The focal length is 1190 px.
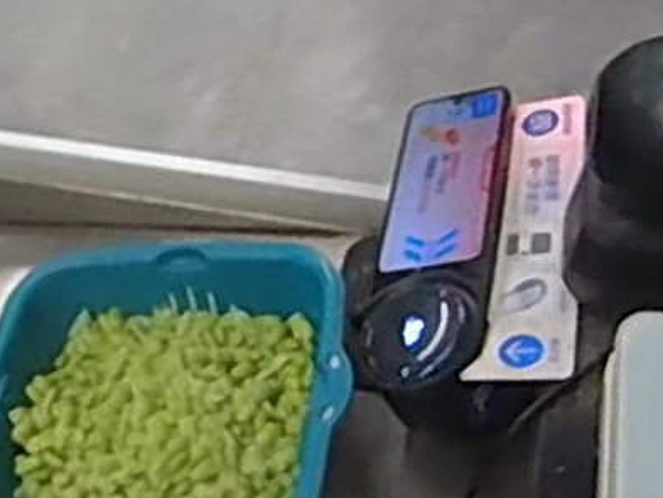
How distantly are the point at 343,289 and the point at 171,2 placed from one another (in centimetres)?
180.4

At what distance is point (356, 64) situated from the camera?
229.7cm

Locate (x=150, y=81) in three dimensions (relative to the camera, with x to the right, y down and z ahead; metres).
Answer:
(-0.348, -0.322, 2.290)

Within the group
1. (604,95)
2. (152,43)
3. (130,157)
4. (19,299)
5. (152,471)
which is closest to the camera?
(604,95)

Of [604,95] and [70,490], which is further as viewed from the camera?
[70,490]

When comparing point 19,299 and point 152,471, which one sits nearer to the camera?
point 152,471

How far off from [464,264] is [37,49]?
1817 mm

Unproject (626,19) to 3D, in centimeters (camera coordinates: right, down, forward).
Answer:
(57.3, -44.5, 228.6)

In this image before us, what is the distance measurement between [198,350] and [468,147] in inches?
8.75

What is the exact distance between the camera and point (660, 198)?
623 millimetres

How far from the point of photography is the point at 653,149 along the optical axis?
610 mm

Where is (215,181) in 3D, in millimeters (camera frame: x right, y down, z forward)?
(-90, -52, 916)

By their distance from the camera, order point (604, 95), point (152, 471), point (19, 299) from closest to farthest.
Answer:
point (604, 95) < point (152, 471) < point (19, 299)

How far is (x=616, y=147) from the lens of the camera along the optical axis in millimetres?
622

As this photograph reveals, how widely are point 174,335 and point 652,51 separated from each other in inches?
14.27

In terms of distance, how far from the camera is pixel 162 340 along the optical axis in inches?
31.24

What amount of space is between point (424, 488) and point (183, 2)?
1.855 m

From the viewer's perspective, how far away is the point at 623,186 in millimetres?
631

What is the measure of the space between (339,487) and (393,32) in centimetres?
167.0

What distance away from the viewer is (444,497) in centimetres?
73.7

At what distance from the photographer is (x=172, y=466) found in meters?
0.709

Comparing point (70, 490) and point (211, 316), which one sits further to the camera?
point (211, 316)

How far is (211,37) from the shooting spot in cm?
235.7
